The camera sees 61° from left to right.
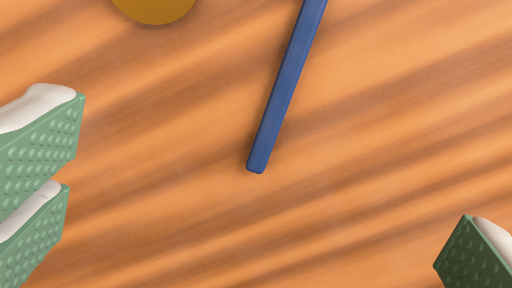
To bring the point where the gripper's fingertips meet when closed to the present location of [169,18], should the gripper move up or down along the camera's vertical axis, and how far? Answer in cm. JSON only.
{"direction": "up", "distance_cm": 10.1}

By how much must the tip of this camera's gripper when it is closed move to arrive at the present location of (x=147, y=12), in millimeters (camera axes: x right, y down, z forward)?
(-65, -104, 131)

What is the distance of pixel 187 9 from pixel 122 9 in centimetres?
4.0

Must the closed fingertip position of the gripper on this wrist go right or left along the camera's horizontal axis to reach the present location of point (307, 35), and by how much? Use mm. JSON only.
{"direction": "right", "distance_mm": 32}

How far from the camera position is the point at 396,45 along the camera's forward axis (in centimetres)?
27.4

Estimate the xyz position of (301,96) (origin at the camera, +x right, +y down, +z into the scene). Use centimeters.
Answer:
(3.0, -3.2, 29.0)

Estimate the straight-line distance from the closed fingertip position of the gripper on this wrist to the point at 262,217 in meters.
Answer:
0.198

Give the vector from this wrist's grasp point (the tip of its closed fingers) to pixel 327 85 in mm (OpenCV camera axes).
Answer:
(47, -63, 153)

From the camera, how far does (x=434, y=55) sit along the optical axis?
0.275 meters

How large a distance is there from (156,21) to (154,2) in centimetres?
1.1

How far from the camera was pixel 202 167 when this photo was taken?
31.5 centimetres

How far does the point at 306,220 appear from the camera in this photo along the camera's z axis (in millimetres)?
328

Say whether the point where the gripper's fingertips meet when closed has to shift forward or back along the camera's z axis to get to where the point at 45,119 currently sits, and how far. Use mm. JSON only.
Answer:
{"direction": "back", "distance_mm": 34}

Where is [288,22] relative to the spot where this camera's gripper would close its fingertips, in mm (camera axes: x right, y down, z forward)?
(21, -100, 138)

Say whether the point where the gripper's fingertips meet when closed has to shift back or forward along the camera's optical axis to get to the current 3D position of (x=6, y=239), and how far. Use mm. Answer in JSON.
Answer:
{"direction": "back", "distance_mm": 29}

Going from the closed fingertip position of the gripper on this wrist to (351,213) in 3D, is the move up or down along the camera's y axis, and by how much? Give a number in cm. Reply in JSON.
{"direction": "down", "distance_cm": 2.7}

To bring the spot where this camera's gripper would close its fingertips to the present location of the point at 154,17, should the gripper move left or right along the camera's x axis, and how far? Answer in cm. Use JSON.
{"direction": "left", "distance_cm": 6.1}

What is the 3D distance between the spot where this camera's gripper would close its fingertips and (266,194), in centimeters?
18.8

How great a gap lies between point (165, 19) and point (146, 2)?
0.048 feet

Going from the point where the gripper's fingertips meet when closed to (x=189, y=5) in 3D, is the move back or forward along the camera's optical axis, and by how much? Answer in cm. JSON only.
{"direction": "forward", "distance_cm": 12.8}
